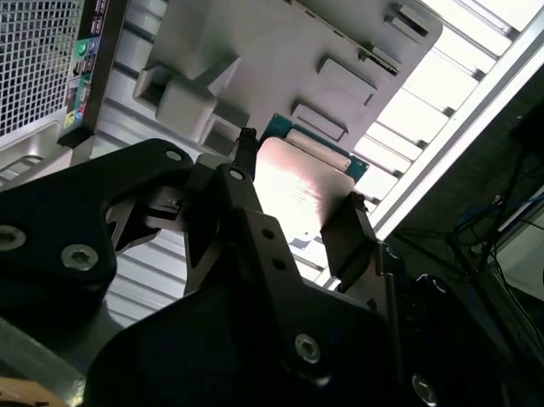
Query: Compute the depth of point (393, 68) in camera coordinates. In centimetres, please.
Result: 29.3cm.
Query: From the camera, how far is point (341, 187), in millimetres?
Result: 143mm.
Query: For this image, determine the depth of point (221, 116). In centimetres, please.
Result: 31.5cm.
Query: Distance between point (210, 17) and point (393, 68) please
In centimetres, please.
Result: 16.6cm.
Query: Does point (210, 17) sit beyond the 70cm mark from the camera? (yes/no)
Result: No.
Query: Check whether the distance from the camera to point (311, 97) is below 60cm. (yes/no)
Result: Yes.
